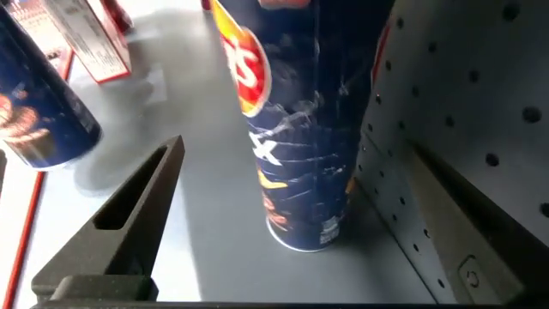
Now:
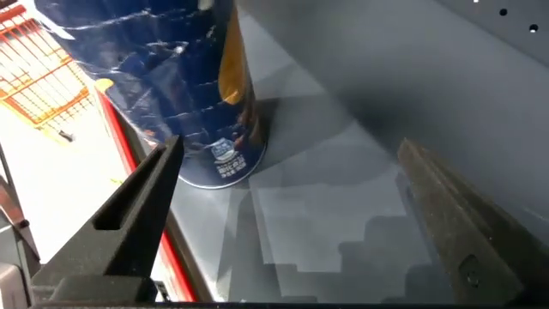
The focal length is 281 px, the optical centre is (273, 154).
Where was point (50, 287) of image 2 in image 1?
on the gripper
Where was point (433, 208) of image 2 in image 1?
on the gripper
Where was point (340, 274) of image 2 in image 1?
out of view
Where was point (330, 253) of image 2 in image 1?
out of view
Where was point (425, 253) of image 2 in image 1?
out of view
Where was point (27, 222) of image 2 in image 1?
out of view
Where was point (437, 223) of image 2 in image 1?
on the gripper
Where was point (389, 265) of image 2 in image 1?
out of view
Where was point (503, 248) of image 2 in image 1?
on the gripper
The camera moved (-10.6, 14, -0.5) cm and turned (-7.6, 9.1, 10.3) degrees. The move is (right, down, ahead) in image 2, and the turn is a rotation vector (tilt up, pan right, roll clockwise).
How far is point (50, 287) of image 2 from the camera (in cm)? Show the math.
Match in image 1: it moves with the camera, so can't triangulate
Estimated depth ≈ 6.1 cm
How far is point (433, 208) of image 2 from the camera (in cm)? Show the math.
Match in image 1: it moves with the camera, so can't triangulate
Estimated depth ≈ 9.7 cm
